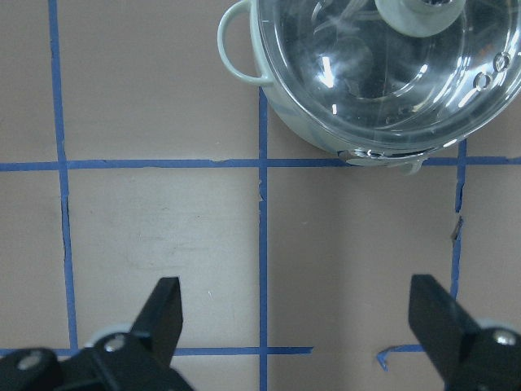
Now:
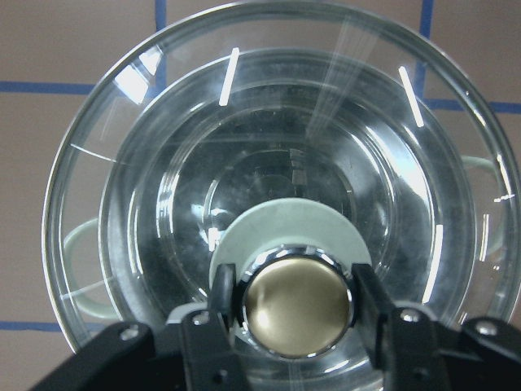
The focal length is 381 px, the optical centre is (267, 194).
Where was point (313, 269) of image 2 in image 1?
out of view
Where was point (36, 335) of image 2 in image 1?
[150, 175]
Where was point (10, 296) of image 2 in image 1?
[127, 141]
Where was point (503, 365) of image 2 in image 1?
on the gripper
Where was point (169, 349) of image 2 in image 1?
on the gripper
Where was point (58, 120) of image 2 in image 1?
out of view
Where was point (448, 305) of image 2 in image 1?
out of view
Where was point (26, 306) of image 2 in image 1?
[141, 149]
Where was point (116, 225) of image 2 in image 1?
out of view
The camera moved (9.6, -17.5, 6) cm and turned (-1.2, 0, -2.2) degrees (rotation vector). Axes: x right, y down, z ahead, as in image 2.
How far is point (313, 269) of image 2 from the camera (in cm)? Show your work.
In image 1: out of view, so can't triangulate
Estimated depth ≈ 13.2 cm
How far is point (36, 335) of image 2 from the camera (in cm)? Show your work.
In image 1: (150, 175)
Lens distortion: small
With the camera's turn undone = (150, 175) rotated by (1.2, 0, 2.2) degrees = (151, 163)
Disparity in y = 163 - 335 = -172 px
Pixels from centre = 163 - 194 = -31 px
Depth = (focal length * move down - pixels from centre * move ahead) / disparity = (381 * (-17.5) - (-31) * 6) / (-172) = (-6667.5 - (-186)) / (-172) = -6481.5 / (-172) = 37.7 cm
